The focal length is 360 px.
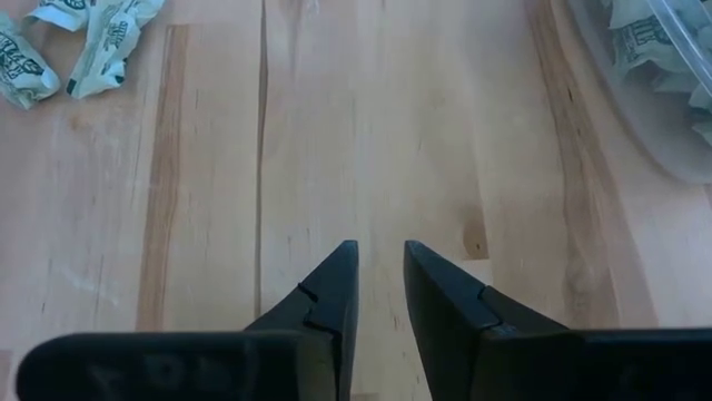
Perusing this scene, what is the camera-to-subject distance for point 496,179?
0.141 meters

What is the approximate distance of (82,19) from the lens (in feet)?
0.497

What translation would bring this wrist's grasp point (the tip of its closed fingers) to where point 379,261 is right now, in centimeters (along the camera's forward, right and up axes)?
(2.5, -0.1, -0.4)

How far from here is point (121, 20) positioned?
15.0 cm

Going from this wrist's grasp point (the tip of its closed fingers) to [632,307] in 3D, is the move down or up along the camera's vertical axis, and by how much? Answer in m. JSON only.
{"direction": "down", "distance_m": 0.020}

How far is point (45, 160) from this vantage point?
146 mm

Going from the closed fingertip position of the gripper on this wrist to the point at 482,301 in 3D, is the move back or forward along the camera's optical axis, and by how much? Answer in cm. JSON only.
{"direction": "back", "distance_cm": 4.0}

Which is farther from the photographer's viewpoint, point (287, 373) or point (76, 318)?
point (76, 318)

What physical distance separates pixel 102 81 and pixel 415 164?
0.438 feet

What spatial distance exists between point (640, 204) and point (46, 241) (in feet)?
0.752

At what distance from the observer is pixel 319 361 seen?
0.139 feet

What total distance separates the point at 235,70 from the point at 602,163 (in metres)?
0.156

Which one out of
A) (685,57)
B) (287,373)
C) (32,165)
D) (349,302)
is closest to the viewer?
(287,373)

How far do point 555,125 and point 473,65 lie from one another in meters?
0.042

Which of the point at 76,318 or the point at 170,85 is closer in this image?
the point at 76,318

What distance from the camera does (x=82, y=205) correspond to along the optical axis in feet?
0.464

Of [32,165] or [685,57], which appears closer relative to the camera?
[685,57]

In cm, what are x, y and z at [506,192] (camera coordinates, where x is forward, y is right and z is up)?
(14.0, 5.9, 0.3)

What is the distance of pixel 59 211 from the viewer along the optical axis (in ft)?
0.462

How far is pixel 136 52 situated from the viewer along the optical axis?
158 millimetres

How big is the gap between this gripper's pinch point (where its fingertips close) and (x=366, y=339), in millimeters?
36

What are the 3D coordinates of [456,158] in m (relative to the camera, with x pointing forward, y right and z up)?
(0.144, 0.041, 0.016)

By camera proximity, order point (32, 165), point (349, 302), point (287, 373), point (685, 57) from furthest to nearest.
point (32, 165)
point (685, 57)
point (349, 302)
point (287, 373)

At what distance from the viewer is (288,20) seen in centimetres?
16.1

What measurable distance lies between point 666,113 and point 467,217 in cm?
9.5

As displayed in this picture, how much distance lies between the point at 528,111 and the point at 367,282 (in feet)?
0.314

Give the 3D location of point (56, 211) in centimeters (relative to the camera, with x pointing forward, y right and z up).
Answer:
(14.1, -11.7, -0.5)
